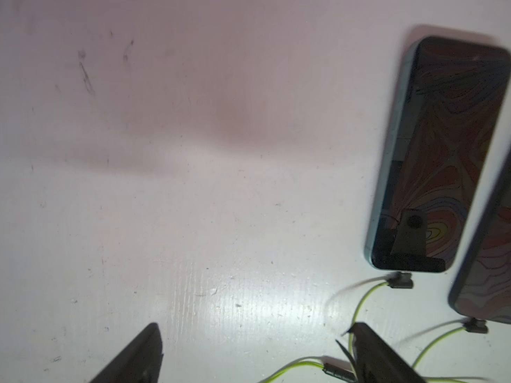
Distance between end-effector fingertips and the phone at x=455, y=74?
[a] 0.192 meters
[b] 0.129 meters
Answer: a
